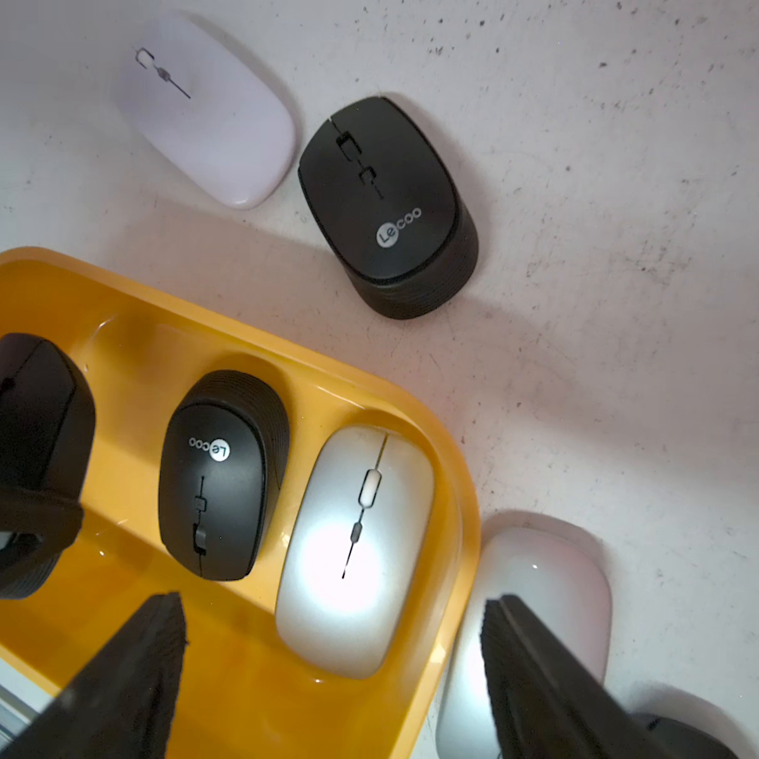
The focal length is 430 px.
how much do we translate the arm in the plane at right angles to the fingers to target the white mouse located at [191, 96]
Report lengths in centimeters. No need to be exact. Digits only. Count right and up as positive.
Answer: [-9, +11]
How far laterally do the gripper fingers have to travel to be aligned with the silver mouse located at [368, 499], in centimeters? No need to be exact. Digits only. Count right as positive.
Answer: +1
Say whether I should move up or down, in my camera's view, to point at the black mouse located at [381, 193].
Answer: up
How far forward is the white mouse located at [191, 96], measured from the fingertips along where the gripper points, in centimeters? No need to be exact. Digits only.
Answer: 21
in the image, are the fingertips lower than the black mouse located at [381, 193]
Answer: yes
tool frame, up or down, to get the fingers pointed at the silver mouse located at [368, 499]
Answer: down
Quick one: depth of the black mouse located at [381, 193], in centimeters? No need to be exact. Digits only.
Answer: 18
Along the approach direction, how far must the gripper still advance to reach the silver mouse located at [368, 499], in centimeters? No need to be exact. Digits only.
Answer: 8
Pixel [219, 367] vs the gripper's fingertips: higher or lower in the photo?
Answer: higher
